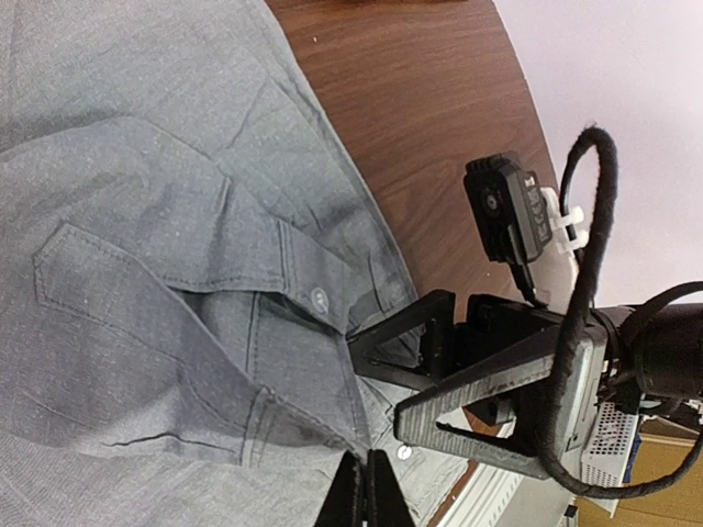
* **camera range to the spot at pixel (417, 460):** 257 millimetres
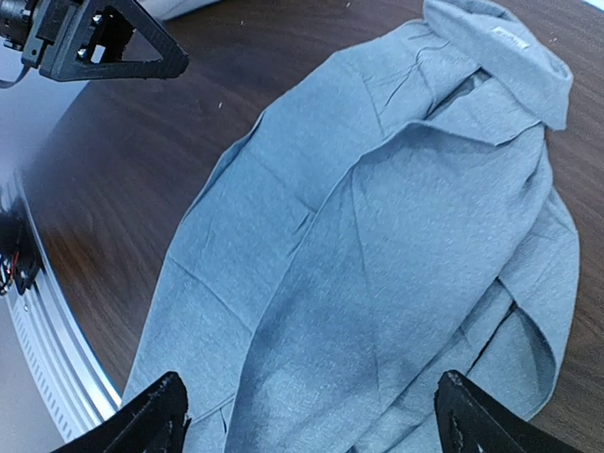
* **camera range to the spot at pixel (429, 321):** 170 millimetres
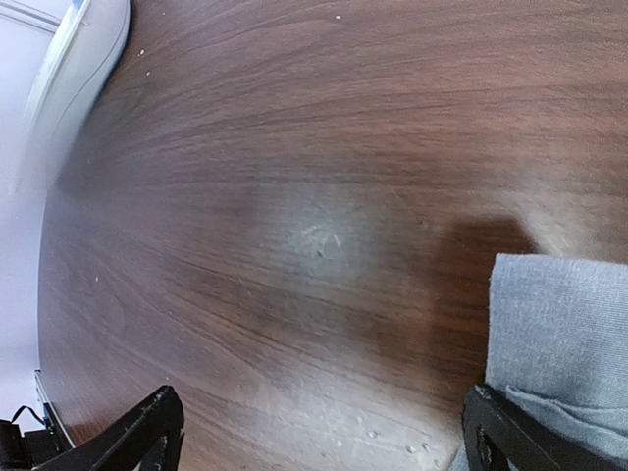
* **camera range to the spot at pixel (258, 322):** 149 millimetres
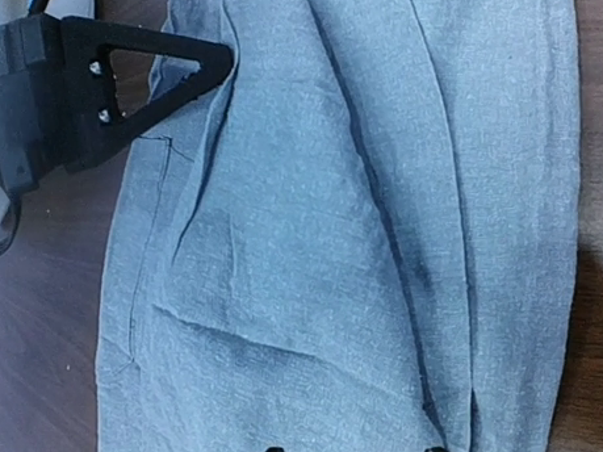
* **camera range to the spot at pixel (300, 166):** 160 millimetres
